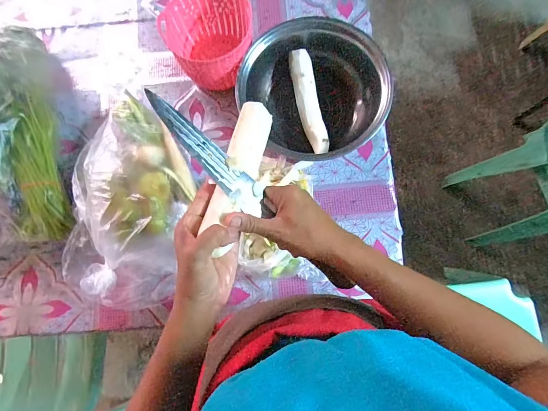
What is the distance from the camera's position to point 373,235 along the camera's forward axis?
61.7cm

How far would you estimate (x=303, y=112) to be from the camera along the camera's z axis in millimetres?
633

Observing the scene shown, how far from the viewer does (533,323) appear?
77.9 cm

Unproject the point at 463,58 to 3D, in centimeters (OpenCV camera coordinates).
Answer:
(82.5, -64.4, 139.2)

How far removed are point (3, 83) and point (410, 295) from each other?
0.753m

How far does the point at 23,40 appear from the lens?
649mm

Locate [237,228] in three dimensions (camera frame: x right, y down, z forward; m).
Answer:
(-0.038, 0.024, 0.330)

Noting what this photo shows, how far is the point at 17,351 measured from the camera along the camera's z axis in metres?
0.837

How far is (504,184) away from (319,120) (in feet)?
3.120

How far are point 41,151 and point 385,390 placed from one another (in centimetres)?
67.4

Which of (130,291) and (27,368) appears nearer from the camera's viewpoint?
(130,291)

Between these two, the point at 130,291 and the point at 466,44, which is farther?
the point at 466,44

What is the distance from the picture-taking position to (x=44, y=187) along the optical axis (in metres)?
0.575

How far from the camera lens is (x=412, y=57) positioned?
142.5 cm

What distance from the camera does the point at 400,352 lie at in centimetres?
22.0

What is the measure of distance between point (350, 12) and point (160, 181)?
56.0 cm

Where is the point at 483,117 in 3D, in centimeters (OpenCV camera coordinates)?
(87.7, -36.8, 133.7)

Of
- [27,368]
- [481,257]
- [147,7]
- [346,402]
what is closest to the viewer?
[346,402]

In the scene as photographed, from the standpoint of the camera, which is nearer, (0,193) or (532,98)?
(0,193)

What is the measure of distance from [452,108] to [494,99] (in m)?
0.167

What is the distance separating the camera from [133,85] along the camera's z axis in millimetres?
699

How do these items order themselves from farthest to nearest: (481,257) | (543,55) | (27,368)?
(543,55) > (481,257) > (27,368)

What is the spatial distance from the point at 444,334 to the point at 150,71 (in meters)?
0.726
